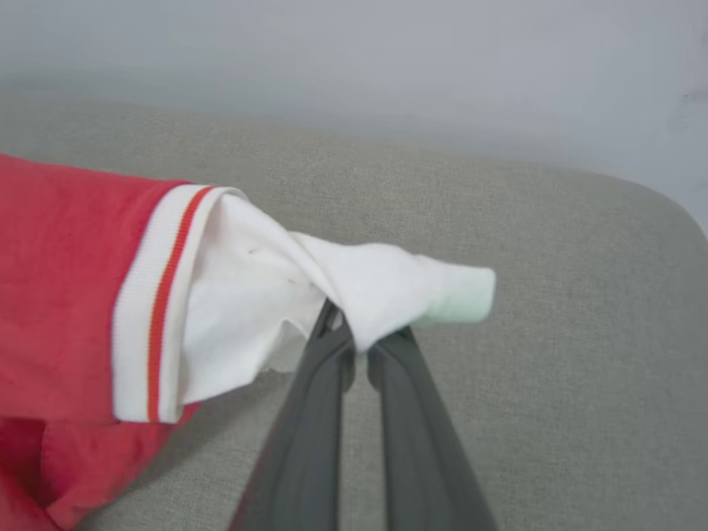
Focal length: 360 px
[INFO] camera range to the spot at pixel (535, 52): 41.4 cm
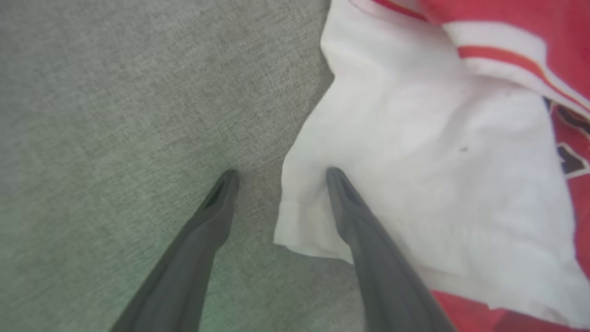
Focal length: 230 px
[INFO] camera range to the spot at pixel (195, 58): 8.3 cm
